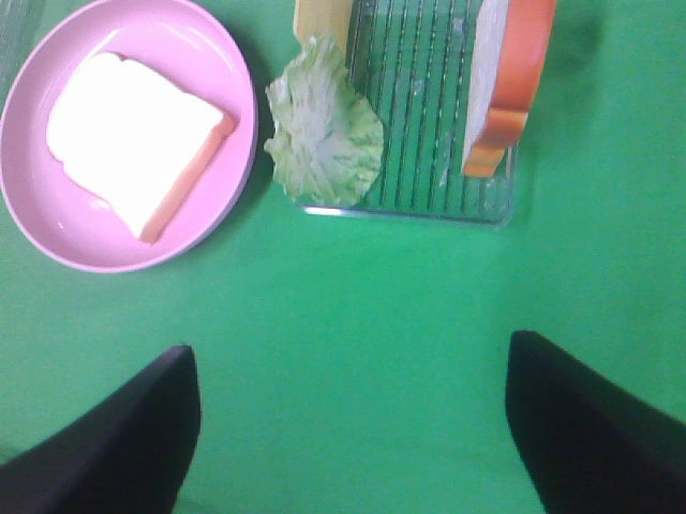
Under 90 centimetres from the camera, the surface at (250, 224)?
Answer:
yes
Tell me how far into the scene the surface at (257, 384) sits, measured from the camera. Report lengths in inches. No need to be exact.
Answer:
14 inches or so.
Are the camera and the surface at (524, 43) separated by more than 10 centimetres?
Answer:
yes
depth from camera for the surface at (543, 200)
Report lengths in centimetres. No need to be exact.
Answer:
Depth: 34 centimetres.
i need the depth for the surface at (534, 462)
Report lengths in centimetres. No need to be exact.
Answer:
11 centimetres from the camera.
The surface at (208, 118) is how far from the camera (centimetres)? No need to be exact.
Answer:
38 centimetres, roughly.
